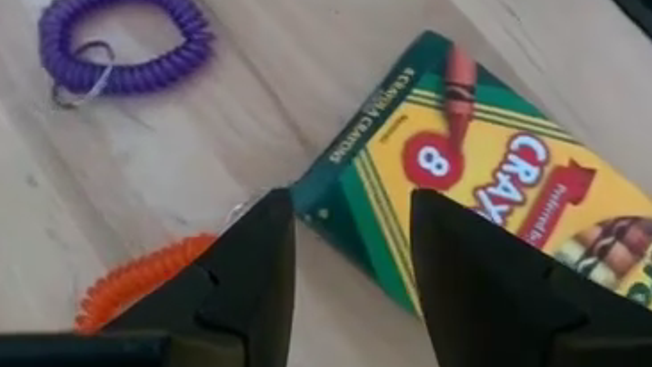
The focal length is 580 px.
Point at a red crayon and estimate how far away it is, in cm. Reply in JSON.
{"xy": [460, 77], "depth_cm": 17.4}
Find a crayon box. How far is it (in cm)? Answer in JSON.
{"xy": [448, 136], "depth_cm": 16.8}
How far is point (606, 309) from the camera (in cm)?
6.3
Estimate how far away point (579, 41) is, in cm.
19.1
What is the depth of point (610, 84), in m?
0.19
